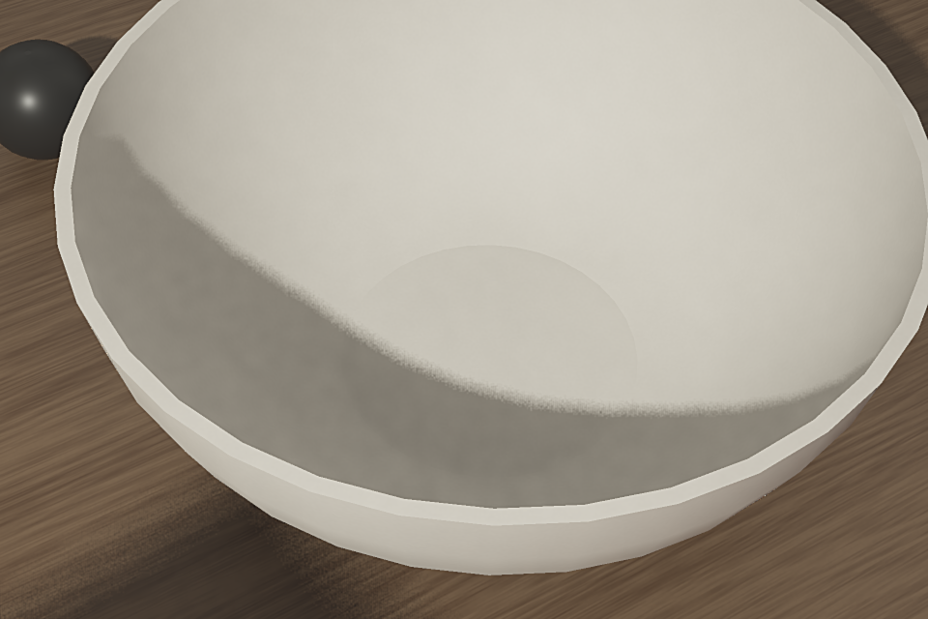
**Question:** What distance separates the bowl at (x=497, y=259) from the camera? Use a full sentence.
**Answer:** The camera's distance to the bowl at (x=497, y=259) comes out to 32.7 cm.

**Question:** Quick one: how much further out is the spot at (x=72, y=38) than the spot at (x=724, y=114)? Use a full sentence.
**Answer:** Measured from the camera, the spot at (x=72, y=38) sits behind the spot at (x=724, y=114) by 6.7 cm.

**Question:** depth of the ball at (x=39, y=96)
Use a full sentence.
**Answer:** Measured from the camera, the ball at (x=39, y=96) is 33.1 cm away.

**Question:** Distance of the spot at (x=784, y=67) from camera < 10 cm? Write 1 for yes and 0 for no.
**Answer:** 0

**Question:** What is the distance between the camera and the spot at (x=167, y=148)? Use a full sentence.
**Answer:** From where the picture was taken, the spot at (x=167, y=148) is about 29.5 cm away.

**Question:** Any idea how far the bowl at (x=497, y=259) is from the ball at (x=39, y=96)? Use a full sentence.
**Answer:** The real-world distance between the bowl at (x=497, y=259) and the ball at (x=39, y=96) is approximately 11.5 cm.

